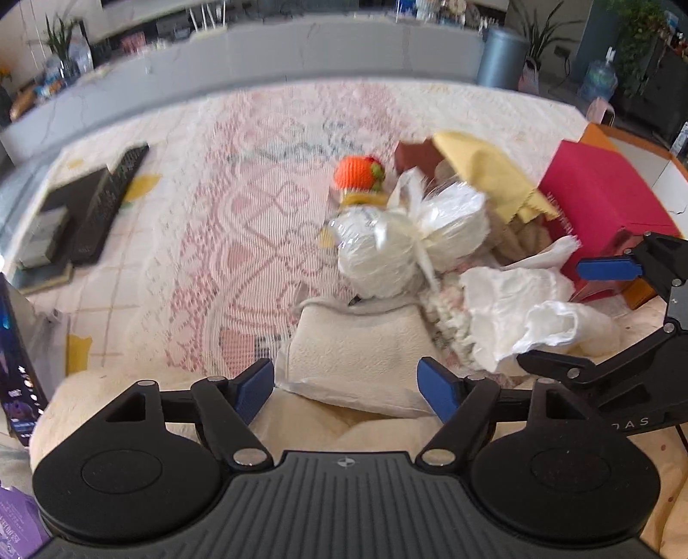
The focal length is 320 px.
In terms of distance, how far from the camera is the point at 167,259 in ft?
0.920

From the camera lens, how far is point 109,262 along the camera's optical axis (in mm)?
278

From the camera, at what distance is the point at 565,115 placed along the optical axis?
51.6cm

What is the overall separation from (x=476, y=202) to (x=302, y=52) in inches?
62.81

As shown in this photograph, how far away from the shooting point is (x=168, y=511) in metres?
0.041

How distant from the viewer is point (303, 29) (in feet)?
3.841

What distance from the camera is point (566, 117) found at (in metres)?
0.513

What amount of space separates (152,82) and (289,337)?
1.747 m

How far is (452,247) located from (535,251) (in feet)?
0.307

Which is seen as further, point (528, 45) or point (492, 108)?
point (528, 45)

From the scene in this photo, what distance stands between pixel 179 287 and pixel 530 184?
31.1 cm

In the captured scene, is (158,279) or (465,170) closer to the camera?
(465,170)

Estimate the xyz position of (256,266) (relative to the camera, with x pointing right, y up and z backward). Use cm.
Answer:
(-8.0, 1.9, -27.9)

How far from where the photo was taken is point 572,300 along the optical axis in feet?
0.866

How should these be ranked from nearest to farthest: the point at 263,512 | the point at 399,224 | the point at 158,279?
1. the point at 263,512
2. the point at 399,224
3. the point at 158,279

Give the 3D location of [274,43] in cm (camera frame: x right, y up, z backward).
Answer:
(-34.9, 119.9, -120.4)

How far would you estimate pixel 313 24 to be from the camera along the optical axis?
1.154 meters

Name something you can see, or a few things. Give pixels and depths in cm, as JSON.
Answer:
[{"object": "black book", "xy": [77, 191], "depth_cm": 32.8}, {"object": "folded cream towel", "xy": [357, 344], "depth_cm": 22.7}, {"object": "orange knitted toy", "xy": [357, 172], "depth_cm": 30.0}]
